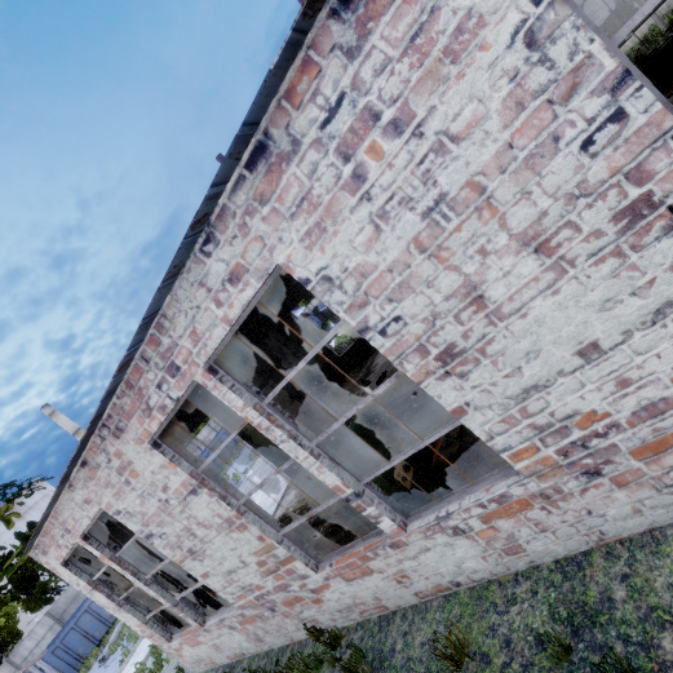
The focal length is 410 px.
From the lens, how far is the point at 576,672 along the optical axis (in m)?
3.57

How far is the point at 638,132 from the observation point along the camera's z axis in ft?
8.29

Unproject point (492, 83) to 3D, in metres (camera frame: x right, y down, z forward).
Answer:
(0.98, -1.60, 2.63)

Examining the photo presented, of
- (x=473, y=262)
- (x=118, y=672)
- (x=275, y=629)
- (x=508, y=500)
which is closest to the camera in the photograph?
(x=473, y=262)

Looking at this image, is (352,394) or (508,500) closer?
(508,500)

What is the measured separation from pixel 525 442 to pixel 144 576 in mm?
8413

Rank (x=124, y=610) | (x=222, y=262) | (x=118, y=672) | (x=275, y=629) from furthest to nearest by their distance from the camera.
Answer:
(x=118, y=672)
(x=124, y=610)
(x=275, y=629)
(x=222, y=262)

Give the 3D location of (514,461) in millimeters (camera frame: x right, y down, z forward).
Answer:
(1732, 1219, 4015)

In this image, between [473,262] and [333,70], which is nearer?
[333,70]

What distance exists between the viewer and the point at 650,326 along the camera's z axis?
9.97 ft

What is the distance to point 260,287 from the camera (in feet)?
13.0

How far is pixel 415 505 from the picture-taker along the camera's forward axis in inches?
222

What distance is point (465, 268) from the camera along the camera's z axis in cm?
325

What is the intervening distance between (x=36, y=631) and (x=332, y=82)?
39.2 m

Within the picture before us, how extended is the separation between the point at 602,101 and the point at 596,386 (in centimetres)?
210

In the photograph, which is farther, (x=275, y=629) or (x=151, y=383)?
(x=275, y=629)

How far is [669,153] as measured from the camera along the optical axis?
2531 millimetres

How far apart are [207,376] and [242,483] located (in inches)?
828

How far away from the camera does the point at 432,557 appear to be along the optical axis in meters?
5.12

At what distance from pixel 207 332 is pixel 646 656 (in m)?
4.77

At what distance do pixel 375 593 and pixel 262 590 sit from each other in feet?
7.10

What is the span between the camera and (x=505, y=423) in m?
3.83

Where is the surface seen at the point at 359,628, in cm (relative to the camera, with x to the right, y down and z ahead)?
(36, 451, 633)
